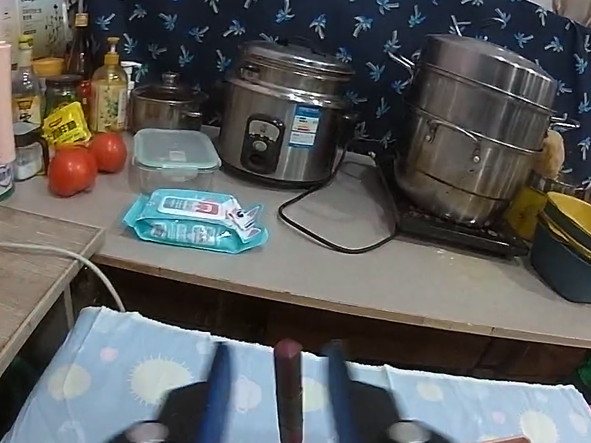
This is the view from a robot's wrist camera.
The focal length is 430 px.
Prompt: Were this image turned on its side clockwise, would the rice cooker be shown below or above the wipes pack?
Response: Below.

Prompt: Sweeping upward from the bottom border of the picture, would the rice cooker be reached before the wipes pack?
Response: No.

Prompt: If the picture were rotated 270 degrees clockwise, would the rice cooker appear above or below the wipes pack?
Response: Above.

Prompt: Which side edge of the image is the steel steamer pot at <478, 139> close to, left or right?
Response: Right.

Prompt: Were the photo printed and hung upside down on a wall, which of the wipes pack or the rice cooker would be seen nearer the floor?
Response: The rice cooker.

